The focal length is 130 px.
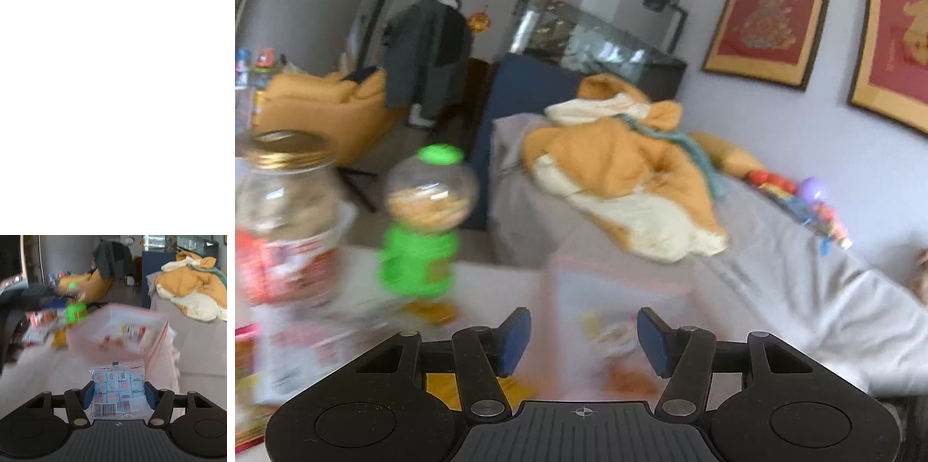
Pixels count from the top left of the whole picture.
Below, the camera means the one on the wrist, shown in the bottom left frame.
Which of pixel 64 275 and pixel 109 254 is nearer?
pixel 109 254

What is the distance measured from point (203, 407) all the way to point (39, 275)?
9.612 feet

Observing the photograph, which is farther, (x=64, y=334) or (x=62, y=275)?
(x=62, y=275)

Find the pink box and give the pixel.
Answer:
[85, 346]

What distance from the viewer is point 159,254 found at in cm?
112.1

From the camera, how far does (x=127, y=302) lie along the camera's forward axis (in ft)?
7.285

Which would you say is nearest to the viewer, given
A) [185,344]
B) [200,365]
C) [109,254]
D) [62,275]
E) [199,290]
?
[200,365]

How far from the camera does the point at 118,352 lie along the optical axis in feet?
0.769

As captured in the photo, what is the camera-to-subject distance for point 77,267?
334.1 cm

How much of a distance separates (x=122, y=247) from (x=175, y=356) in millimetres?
1436

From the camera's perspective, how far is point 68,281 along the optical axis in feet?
4.735

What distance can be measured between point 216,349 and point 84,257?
4.603 meters

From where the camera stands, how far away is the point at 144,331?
36.3cm

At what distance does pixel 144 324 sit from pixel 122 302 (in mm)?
2022

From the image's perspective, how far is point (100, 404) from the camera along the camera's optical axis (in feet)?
0.382

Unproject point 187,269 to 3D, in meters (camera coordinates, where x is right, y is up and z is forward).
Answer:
(0.562, 0.618, 0.750)

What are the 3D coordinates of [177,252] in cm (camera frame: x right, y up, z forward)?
(74.3, 115.6, 109.1)

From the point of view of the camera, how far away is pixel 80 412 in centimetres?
6.2
